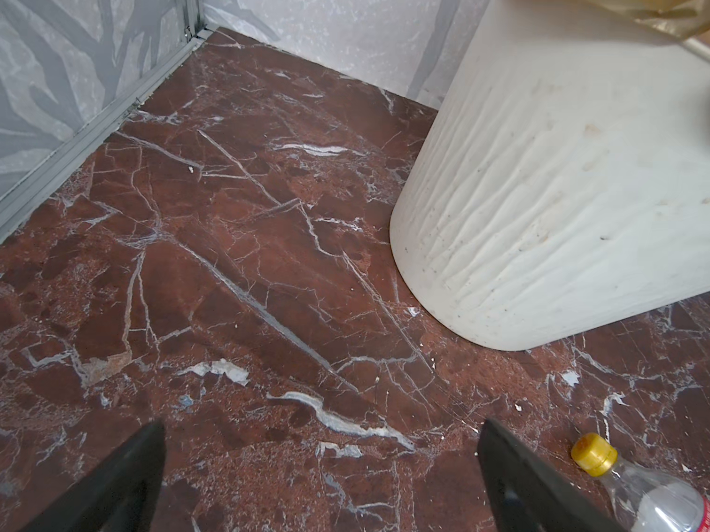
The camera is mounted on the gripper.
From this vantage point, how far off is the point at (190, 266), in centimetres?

I'd say 28 cm.

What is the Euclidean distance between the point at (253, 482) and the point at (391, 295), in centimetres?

About 19 cm apart.

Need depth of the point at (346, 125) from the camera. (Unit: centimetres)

Estimated at 45 cm.

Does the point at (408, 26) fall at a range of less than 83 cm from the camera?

Yes

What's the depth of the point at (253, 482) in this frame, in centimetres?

The depth is 22 cm.

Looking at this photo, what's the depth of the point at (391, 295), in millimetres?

Looks like 333 mm.

